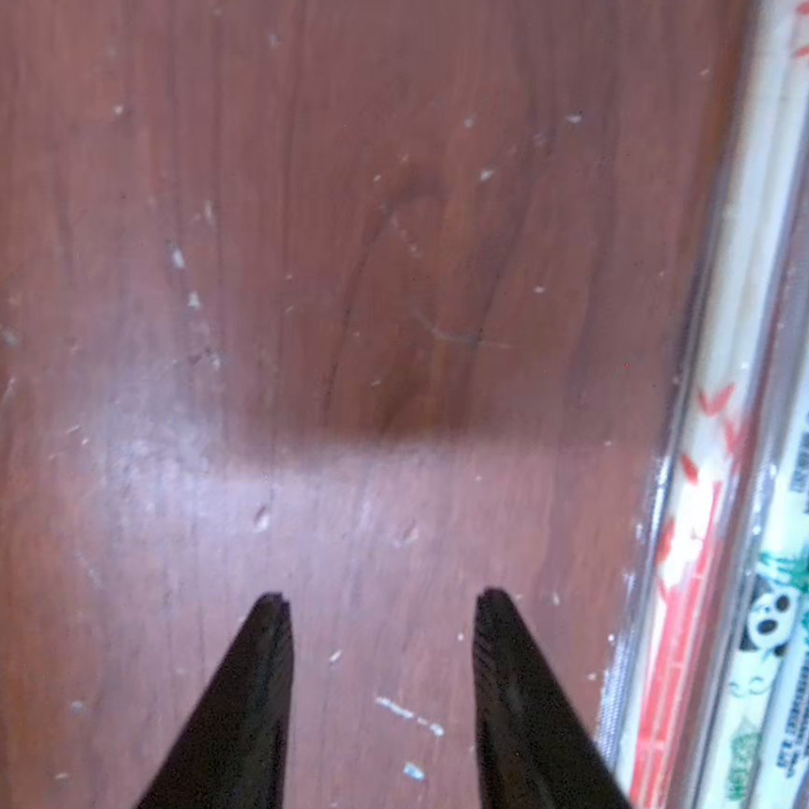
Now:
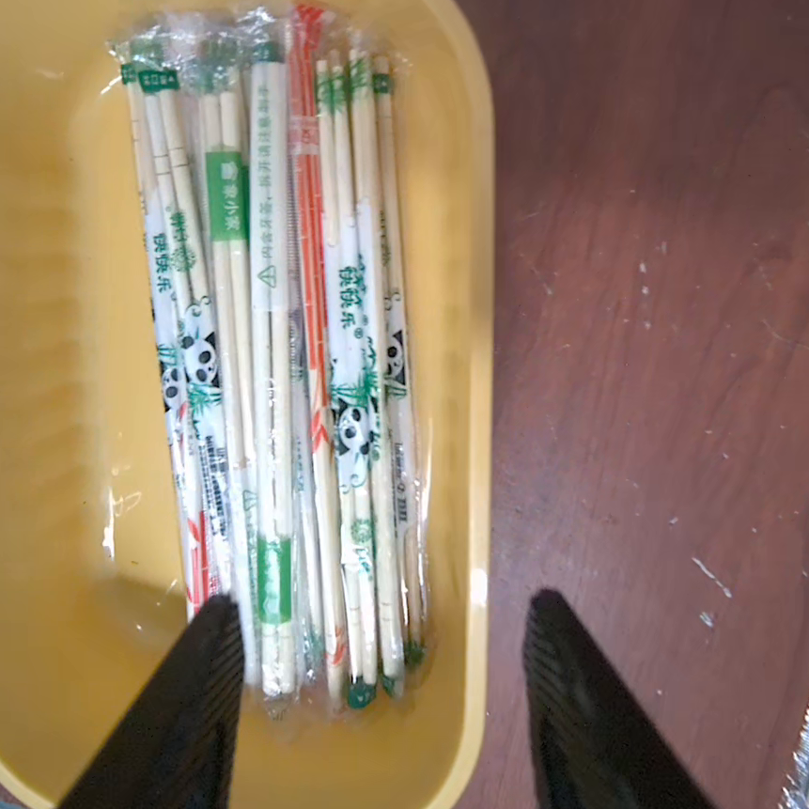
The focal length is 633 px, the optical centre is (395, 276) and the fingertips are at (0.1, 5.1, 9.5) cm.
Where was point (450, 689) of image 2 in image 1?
out of view
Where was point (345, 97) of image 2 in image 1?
out of view
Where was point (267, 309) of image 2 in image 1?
out of view
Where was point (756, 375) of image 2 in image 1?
[422, 406]
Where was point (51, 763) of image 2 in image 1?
out of view
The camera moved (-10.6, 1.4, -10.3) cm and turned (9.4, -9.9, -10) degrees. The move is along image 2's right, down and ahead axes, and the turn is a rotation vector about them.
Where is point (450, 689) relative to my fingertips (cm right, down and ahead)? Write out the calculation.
Match in image 1: out of view, so can't triangulate
Estimated depth: about 19.2 cm
Right of the camera: about 1.7 cm
Down from the camera: about 11.7 cm
From the fingertips = (right, down, depth) - fingertips = (1.7, 11.7, 19.2) - (0.1, 5.1, 9.5) = (1.6, 6.6, 9.7) cm
Would the fingertips close on that exact spot? no
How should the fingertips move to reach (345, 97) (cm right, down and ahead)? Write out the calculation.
Match in image 1: out of view, so can't triangulate
Estimated depth: about 20.9 cm
Right of the camera: about -1.7 cm
Down from the camera: about -5.5 cm
From the fingertips = (right, down, depth) - fingertips = (-1.7, -5.5, 20.9) - (0.1, 5.1, 9.5) = (-1.8, -10.6, 11.4) cm
Would the fingertips close on that exact spot? no
